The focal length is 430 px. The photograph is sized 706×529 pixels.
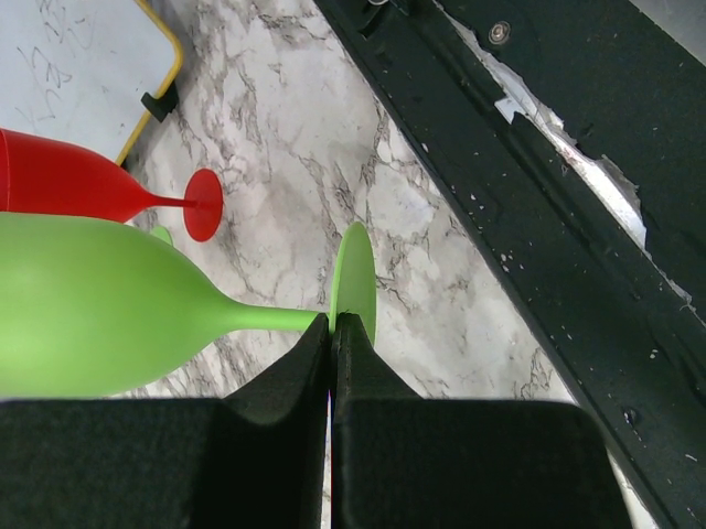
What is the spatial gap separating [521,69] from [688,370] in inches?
6.59

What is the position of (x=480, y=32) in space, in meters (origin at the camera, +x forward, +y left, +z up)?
(0.245, -0.071, 0.136)

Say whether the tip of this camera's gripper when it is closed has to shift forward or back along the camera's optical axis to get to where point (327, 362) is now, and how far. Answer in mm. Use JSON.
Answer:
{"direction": "back", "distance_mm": 51}

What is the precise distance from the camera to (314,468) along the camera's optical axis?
0.213ft

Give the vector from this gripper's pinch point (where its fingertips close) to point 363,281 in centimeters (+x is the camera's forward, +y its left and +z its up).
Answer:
(2.7, -1.0, 1.4)

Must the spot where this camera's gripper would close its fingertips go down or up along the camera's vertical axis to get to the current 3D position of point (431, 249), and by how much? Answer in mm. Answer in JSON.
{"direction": "up", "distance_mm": 31}

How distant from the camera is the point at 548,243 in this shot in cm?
22.4

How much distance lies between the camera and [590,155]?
0.687 feet

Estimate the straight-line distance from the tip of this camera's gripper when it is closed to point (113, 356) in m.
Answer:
0.084

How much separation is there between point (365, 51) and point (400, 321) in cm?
19.1

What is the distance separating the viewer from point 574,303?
0.708ft

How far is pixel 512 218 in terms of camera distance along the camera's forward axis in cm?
23.7

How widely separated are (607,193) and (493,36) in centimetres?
10.9

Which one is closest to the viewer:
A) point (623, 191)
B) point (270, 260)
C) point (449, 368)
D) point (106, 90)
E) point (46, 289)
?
point (46, 289)

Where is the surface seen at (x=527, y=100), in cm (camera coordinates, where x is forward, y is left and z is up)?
(23.0, -9.1, 9.1)

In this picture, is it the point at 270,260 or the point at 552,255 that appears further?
the point at 270,260

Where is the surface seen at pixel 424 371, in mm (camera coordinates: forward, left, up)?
(271, -42, -64)

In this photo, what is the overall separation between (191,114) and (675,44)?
422 mm

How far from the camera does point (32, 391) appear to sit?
0.522 feet

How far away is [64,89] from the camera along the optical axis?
49.3 cm

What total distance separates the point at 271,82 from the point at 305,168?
3.61 inches

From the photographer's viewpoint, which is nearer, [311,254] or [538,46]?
[538,46]

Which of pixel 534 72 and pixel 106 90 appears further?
pixel 106 90

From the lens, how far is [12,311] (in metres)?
0.146

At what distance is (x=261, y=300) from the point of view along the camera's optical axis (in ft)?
1.238

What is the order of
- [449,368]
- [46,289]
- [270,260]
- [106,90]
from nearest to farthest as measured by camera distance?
[46,289] → [449,368] → [270,260] → [106,90]

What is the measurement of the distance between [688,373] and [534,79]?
159 mm
